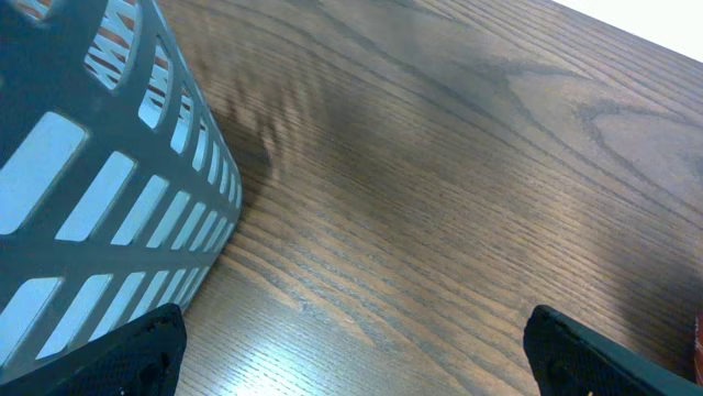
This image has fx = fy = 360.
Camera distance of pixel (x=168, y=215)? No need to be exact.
14cm

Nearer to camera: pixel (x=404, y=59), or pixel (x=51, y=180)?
pixel (x=51, y=180)

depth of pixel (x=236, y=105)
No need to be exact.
30cm

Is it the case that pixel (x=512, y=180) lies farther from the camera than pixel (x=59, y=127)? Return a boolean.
true

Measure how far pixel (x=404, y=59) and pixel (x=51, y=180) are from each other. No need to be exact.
29cm

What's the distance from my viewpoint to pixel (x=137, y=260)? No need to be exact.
13cm

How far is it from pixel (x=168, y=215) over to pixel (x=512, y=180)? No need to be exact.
26cm

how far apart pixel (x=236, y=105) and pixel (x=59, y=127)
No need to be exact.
25cm

